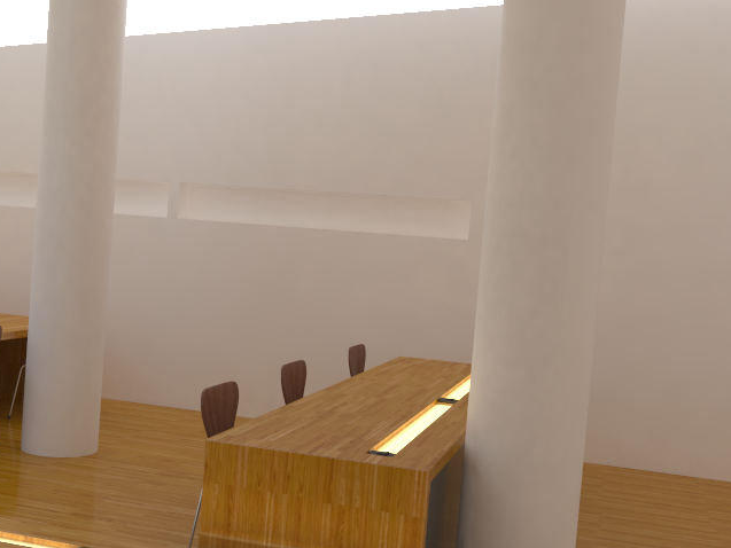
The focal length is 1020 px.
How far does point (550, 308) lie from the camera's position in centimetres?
354

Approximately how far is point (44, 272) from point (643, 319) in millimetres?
3698

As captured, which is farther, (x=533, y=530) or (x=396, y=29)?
(x=396, y=29)

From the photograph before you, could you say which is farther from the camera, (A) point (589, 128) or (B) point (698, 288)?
(B) point (698, 288)

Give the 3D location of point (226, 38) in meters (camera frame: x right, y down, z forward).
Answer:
(-0.99, -1.68, 7.23)

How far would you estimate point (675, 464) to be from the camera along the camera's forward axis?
21.5 ft

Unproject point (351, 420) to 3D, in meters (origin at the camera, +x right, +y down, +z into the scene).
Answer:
(-0.06, 0.57, 3.99)

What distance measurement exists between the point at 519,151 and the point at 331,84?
368cm

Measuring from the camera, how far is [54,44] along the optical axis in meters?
5.46

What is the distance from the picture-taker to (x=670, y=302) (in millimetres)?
6538

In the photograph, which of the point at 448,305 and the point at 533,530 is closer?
the point at 533,530

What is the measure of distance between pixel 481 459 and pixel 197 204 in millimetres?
4395

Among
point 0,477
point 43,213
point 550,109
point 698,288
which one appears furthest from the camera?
point 698,288

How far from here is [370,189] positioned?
6992 millimetres

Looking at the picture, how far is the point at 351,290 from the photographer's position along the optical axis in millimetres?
7029

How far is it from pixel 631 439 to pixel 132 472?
3.20m

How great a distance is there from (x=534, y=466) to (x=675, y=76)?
3.77 metres

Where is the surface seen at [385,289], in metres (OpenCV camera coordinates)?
(0.13, 0.11, 6.97)

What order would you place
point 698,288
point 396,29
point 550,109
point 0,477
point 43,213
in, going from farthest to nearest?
point 396,29, point 698,288, point 43,213, point 0,477, point 550,109

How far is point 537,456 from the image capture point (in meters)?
3.55

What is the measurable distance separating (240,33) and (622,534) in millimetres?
4278

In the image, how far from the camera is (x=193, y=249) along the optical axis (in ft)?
24.0

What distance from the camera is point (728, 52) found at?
21.2ft
